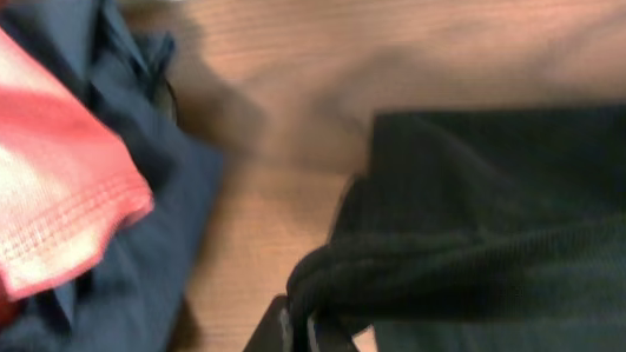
closer to camera (the point at (614, 278) vs the point at (294, 8)):
point at (614, 278)
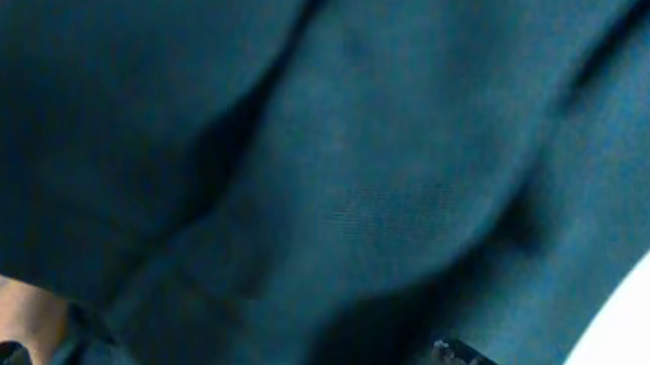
closer to camera (the point at (532, 355) vs the point at (278, 68)):
point at (278, 68)
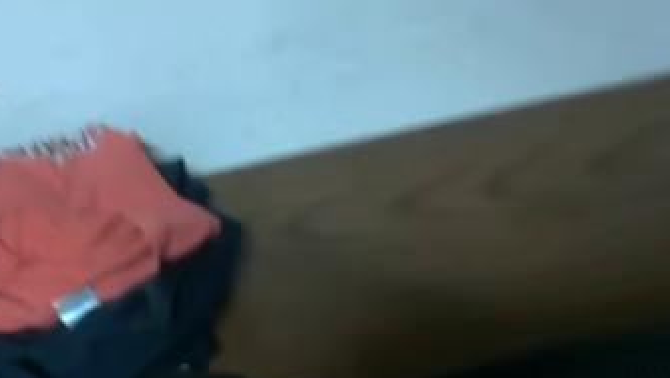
closer to camera (the point at (517, 343) vs the point at (138, 110)):
point at (517, 343)
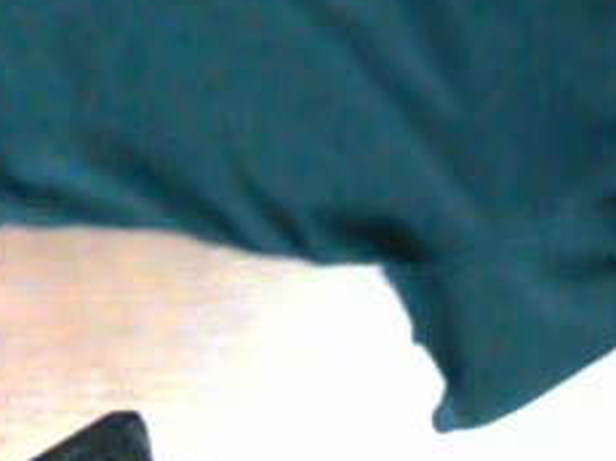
closer to camera (the point at (516, 166) vs the point at (49, 1)):
point at (516, 166)
